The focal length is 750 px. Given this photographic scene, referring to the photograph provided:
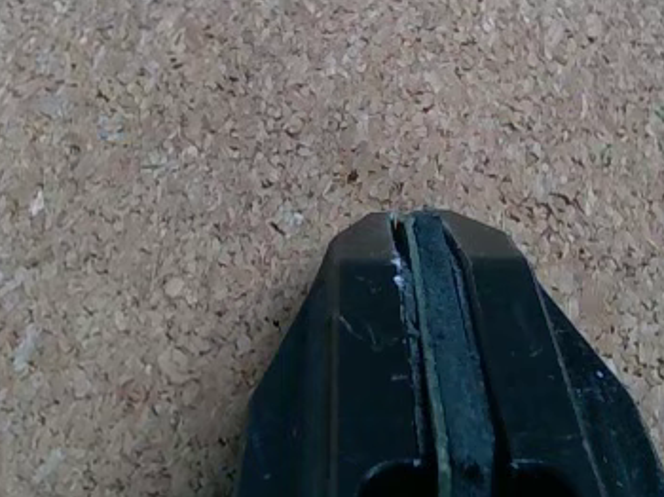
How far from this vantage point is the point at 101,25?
0.12 metres

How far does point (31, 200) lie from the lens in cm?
11.0

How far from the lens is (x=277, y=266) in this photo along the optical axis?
0.11 metres

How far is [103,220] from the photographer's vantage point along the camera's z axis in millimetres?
109

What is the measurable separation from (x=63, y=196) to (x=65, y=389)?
0.03m

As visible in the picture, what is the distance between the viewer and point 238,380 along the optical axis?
101mm

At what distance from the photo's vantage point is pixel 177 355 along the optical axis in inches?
4.03

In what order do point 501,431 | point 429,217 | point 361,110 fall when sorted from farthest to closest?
point 361,110 > point 429,217 > point 501,431

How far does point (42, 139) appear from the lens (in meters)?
0.11

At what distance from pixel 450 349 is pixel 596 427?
0.01 m

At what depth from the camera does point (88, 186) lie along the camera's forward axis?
0.363ft

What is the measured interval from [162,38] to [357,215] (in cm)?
4.4

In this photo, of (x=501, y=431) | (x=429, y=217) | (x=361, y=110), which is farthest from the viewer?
(x=361, y=110)

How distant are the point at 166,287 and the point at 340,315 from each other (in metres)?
0.04

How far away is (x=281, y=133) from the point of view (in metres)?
0.11

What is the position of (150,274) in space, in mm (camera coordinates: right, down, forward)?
(-25, 3, 106)

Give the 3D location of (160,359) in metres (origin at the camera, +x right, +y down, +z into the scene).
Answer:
(-0.023, 0.015, 0.102)

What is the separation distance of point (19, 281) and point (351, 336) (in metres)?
0.06

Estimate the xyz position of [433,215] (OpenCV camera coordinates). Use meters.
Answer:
(0.012, -0.004, 0.092)

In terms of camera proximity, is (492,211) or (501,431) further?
(492,211)

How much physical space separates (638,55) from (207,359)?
80 mm

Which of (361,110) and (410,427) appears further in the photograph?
(361,110)

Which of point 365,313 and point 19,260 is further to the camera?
point 19,260
